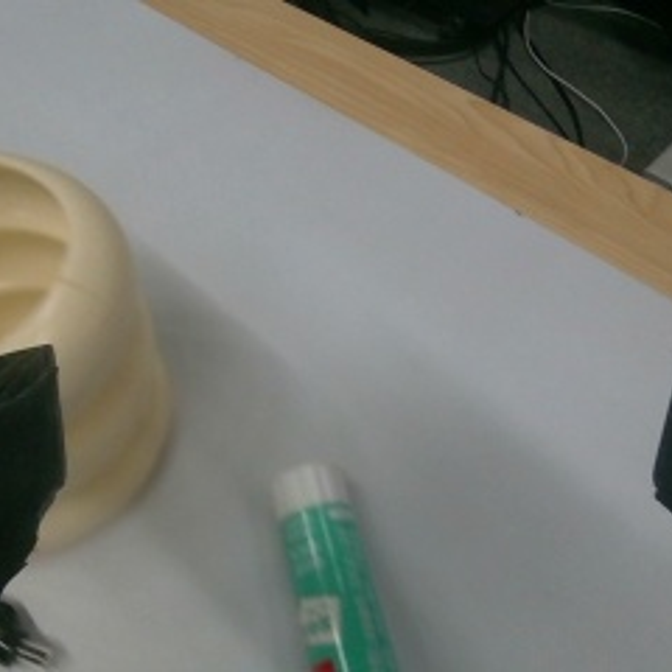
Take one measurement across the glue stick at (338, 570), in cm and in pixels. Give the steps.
Physical size ≈ 2.4 cm
Opposite edges: (291, 582), (367, 563)
Size in the image = √((367 - 291)² + (582 - 563)²) = 78 px
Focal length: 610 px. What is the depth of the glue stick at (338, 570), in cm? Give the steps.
Distance from the camera = focal length × physical size / size in the image = 610 × 2.4 / 78 = 18.8 cm
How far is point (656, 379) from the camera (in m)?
0.250
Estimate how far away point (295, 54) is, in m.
0.415
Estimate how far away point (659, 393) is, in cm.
24.6
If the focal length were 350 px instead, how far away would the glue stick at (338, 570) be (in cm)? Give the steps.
Distance from the camera = focal length × physical size / size in the image = 350 × 2.4 / 78 = 10.8 cm
